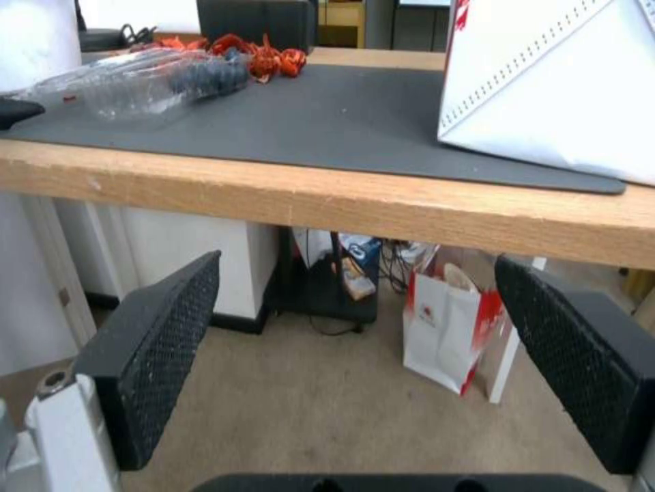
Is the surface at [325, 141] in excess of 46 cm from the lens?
no

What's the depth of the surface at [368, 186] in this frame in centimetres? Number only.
23.4

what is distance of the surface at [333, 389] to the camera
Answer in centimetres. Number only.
108.4

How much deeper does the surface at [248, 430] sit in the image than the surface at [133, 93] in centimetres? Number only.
67.0

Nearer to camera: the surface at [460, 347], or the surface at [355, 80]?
surface at [355, 80]

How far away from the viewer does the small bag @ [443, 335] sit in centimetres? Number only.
103.1

